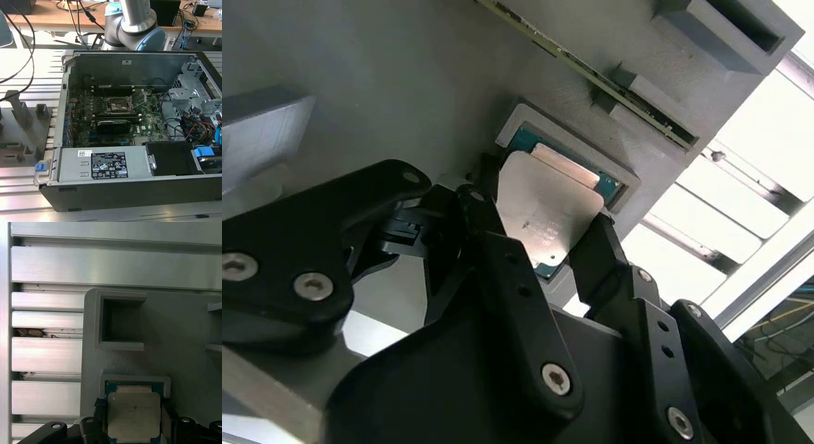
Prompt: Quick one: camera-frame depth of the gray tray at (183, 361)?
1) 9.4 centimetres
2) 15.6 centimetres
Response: 2) 15.6 centimetres

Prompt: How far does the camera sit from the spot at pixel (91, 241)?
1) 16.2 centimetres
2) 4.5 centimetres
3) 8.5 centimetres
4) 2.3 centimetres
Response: 1) 16.2 centimetres

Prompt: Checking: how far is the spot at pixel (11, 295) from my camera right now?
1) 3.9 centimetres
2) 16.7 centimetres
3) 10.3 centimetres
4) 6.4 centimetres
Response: 2) 16.7 centimetres

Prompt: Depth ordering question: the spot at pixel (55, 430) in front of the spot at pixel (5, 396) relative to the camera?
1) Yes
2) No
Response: 1) Yes

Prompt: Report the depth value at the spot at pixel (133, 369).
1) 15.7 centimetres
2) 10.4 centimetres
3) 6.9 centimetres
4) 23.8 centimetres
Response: 1) 15.7 centimetres

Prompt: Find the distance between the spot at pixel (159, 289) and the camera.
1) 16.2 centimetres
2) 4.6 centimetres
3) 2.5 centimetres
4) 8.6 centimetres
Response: 1) 16.2 centimetres

